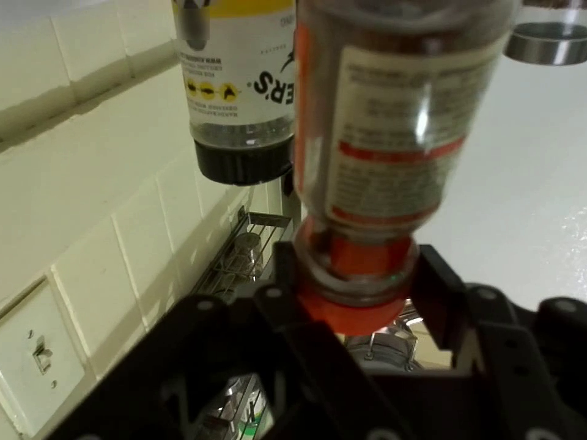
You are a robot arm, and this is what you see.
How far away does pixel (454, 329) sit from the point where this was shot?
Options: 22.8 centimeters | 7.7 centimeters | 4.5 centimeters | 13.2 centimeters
13.2 centimeters
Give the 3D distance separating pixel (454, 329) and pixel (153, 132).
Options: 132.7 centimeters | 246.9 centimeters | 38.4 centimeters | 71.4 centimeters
38.4 centimeters
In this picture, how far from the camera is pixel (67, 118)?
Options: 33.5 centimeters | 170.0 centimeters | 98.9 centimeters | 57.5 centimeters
33.5 centimeters
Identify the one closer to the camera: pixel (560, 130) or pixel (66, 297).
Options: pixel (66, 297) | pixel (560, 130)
pixel (66, 297)
